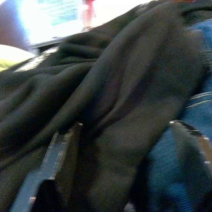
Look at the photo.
What's the depth to the spot at pixel (9, 167)?
[A] 9.4 centimeters
[B] 4.4 centimeters
[A]
What's the depth to the spot at pixel (107, 179)?
[A] 4.2 centimeters
[B] 6.3 centimeters
[C] 9.5 centimeters
[D] 14.4 centimeters
[C]
What's the depth to the spot at pixel (2, 118)?
[A] 9.8 centimeters
[B] 5.3 centimeters
[C] 18.0 centimeters
[D] 2.9 centimeters
[A]
What's the depth to the spot at pixel (127, 171)?
[A] 5.7 centimeters
[B] 3.3 centimeters
[C] 1.9 centimeters
[D] 9.9 centimeters
[D]
What's the depth to the spot at pixel (34, 123)?
[A] 9.5 centimeters
[B] 13.5 centimeters
[A]
What's the depth to the spot at pixel (93, 69)?
[A] 10.5 centimeters
[B] 35.6 centimeters
[C] 65.6 centimeters
[D] 19.4 centimeters
[A]
Checking: how far is the spot at pixel (171, 15) from my camera right now?
[A] 11.7 centimeters
[B] 7.5 centimeters
[C] 18.4 centimeters
[A]
